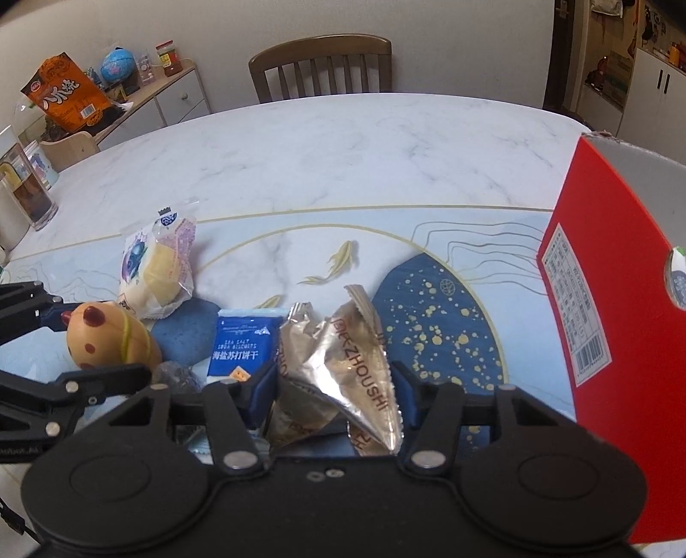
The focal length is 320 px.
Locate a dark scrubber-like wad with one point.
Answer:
(178, 376)

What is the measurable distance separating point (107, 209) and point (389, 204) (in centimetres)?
37.4

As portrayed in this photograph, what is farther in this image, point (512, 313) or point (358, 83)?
point (358, 83)

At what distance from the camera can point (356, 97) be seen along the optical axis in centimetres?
42.9

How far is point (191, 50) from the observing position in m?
0.81

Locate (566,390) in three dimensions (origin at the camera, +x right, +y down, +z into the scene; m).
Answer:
(0.141, 0.059, 0.152)

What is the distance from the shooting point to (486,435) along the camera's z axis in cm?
14.7

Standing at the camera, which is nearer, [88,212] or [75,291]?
[75,291]

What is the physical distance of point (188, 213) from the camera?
0.23 meters

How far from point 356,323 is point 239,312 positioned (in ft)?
0.34

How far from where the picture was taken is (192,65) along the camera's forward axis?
85.2 centimetres

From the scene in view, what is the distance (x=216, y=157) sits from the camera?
365 millimetres

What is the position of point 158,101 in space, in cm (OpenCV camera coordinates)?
(-53.3, -57.7, 71.7)

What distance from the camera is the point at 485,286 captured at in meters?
0.20

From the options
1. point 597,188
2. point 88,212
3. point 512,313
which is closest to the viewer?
point 597,188

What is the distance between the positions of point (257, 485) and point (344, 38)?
108.9 centimetres

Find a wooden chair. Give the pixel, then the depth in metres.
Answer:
(321, 48), 0.785 metres

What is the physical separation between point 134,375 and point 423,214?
0.780 ft

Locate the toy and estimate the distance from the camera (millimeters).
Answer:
(107, 339), 142 millimeters

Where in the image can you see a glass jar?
(26, 193)

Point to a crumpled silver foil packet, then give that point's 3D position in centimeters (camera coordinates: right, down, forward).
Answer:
(343, 356), at (0.3, 2.5, 12.6)

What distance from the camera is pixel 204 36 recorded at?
772 millimetres
